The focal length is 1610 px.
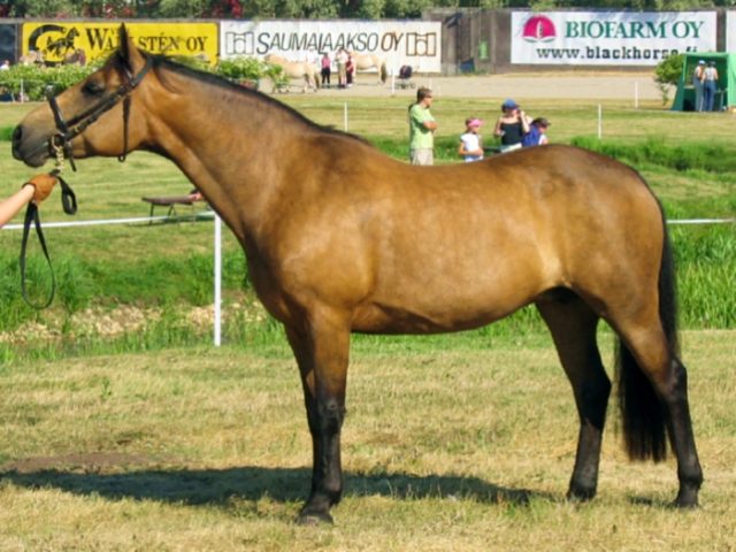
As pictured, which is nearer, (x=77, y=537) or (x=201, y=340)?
(x=77, y=537)

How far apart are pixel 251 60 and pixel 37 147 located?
39360mm

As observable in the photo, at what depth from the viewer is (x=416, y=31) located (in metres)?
60.1

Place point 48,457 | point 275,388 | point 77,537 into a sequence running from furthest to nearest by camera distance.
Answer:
point 275,388 > point 48,457 > point 77,537

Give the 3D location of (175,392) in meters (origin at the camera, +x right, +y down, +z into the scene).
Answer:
(-1.42, 0.86, 11.90)

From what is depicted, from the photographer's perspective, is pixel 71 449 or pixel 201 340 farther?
pixel 201 340

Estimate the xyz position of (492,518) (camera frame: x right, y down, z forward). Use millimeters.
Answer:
(635, 1231, 8195)

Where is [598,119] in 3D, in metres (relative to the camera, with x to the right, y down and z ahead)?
(5.47, -3.72, 38.22)

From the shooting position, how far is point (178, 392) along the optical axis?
11.9 m

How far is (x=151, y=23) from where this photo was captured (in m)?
56.3

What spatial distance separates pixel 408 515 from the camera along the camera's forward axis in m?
8.30

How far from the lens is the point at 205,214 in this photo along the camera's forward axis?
21.5 meters

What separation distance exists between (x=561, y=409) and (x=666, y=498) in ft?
7.88

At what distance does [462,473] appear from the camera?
941 centimetres

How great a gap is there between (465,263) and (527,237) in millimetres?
350

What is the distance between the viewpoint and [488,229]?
817cm

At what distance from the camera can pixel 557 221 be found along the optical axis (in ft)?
27.0

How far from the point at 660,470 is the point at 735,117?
33.5 metres

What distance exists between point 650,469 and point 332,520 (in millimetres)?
2241

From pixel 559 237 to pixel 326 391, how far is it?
1.44 metres

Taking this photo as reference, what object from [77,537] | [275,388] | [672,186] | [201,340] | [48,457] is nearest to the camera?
[77,537]

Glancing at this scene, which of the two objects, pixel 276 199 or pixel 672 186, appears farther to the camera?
pixel 672 186

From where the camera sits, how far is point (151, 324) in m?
16.8
